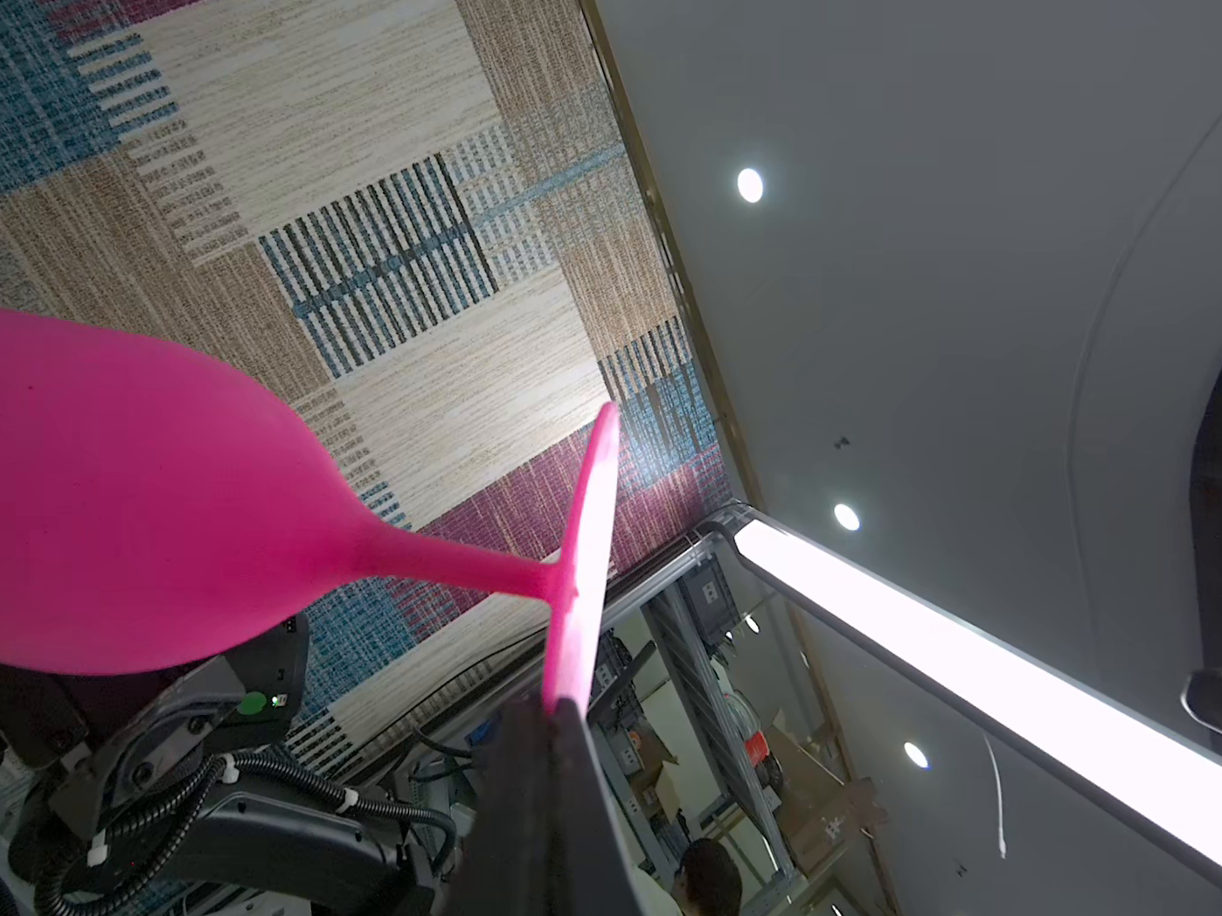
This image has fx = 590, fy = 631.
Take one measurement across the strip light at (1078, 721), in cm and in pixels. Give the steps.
Real size ≈ 6.1 cm
Edges: (1056, 759), (1095, 693)
Apparent size = √((1095 − 1056)² + (759 − 693)²) = 77 px
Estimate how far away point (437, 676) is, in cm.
77.6
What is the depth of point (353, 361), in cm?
66.7
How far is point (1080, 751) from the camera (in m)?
0.456
